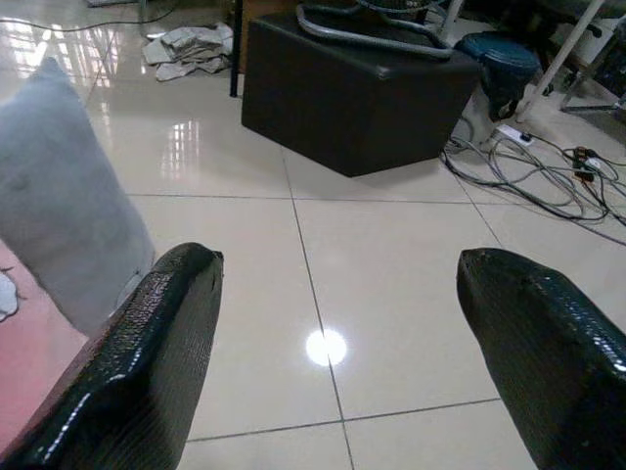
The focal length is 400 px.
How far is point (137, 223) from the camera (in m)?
0.67
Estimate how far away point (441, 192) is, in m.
1.11
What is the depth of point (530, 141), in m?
1.37
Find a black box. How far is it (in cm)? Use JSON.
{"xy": [357, 93], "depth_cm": 91.3}
